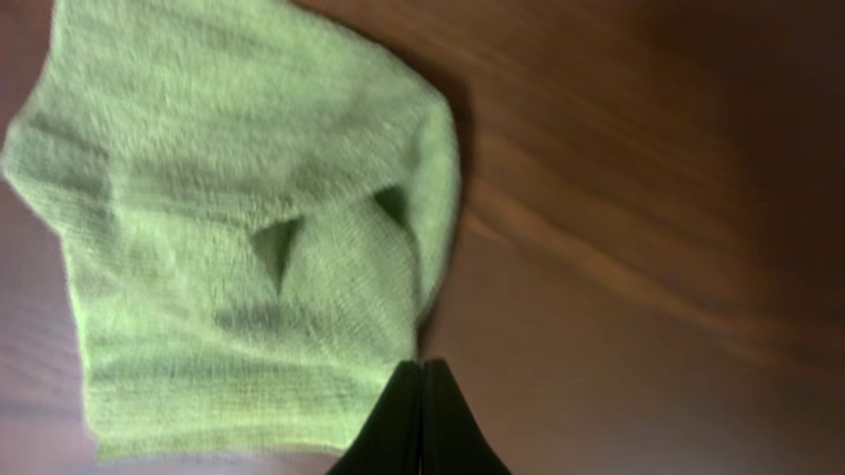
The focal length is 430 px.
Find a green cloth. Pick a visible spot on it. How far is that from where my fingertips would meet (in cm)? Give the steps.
Where the fingertips would meet: at (417, 392), depth ≈ 9.5 cm
Green cloth: at (230, 162), depth ≈ 21.0 cm
Ahead = object depth − fingertip depth = 21.0 − 9.5 = 11.5 cm
Right of the fingertips ≈ -9.3 cm
Down from the fingertips ≈ -7.1 cm
Distance = √(ahead² + right² + down²) = √(11.5² + (-9.3)² + (-7.1)²) = 16.4 cm
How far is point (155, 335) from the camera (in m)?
0.22
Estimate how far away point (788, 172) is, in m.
0.24
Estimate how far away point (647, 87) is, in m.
0.23
